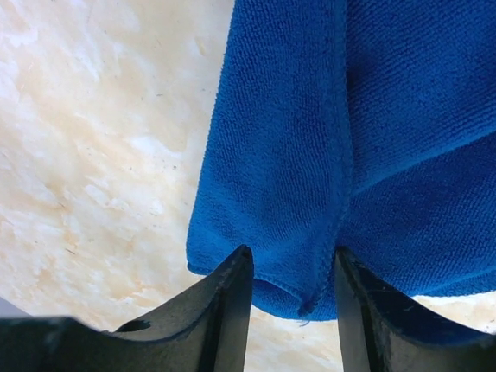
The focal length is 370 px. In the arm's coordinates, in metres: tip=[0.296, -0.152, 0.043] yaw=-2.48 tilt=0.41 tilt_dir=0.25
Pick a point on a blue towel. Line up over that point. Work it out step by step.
Blue towel: pixel (430, 138)
Going straight down, the gripper lands at: (298, 246)
Gap right in the image ≈ 0.039 m
Gap up in the image ≈ 0.057 m
Image right, in the arm's axes = (cos(yaw), sin(yaw)) = (cos(-2.48), sin(-2.48)) = (-0.789, -0.614)
Image up, in the arm's axes = (-sin(yaw), cos(yaw)) = (0.614, -0.789)
Move = gap right × image right + gap up × image up = 0.039 × (-0.789, -0.614) + 0.057 × (0.614, -0.789) = (0.004, -0.069) m
New position = tip + move = (0.296, -0.152) + (0.004, -0.069) = (0.300, -0.221) m
Distance to move = √(0.004² + (-0.069)²) = 0.069 m
Already lined up (within 0.02 m)? 0.069 ≥ 0.02, so no
